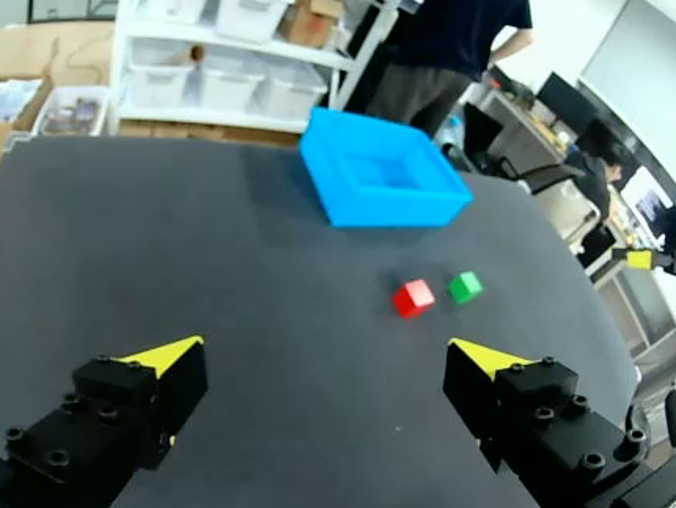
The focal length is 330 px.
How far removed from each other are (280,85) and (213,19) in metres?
0.453

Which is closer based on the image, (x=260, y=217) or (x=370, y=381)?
(x=370, y=381)

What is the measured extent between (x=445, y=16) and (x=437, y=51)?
135 millimetres

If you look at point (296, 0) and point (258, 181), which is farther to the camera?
point (296, 0)

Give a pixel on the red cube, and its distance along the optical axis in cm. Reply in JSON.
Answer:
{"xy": [414, 296], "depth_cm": 35.5}

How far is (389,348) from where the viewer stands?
1.098ft

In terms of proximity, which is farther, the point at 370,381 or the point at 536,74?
the point at 536,74

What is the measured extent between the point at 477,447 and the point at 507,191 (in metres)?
0.679

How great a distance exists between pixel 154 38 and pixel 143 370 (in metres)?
1.587

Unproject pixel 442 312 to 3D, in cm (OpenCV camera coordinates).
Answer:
(13.2, 7.5, 40.3)

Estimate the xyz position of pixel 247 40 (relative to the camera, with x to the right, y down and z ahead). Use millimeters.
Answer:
(-357, -842, 1082)

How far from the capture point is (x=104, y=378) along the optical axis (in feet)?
0.211

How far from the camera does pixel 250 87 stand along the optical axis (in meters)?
1.339

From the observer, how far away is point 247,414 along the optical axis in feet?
0.761

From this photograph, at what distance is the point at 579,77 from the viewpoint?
2499mm

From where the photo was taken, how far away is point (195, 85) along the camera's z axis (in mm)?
1298

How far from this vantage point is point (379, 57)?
1.471m

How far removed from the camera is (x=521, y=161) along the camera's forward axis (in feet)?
8.360
